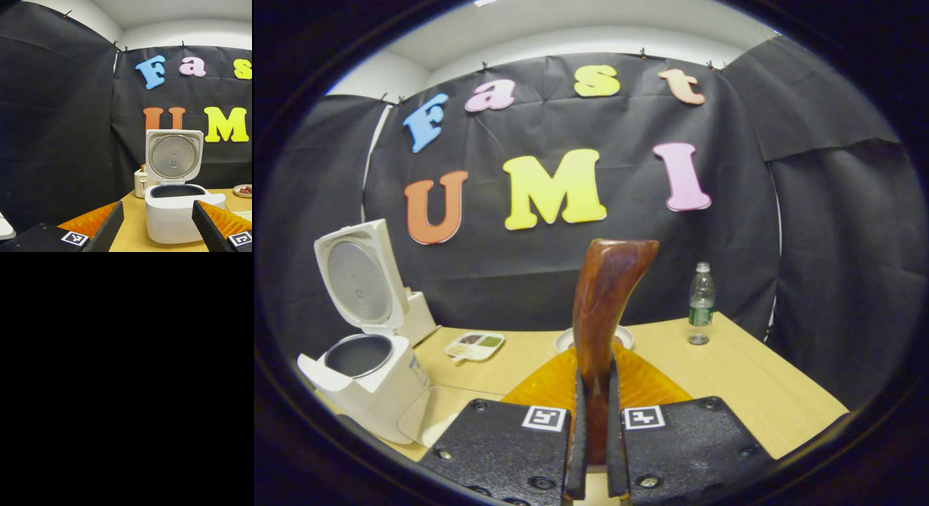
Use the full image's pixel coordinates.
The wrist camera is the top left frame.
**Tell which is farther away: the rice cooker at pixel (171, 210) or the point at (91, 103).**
point at (91, 103)

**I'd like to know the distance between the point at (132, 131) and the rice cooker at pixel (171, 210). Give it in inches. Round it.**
34

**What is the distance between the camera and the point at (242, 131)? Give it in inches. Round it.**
33

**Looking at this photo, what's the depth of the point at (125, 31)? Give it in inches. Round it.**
81

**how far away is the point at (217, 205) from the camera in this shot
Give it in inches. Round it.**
10

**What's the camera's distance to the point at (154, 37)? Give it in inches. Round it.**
71

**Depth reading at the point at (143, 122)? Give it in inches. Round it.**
45

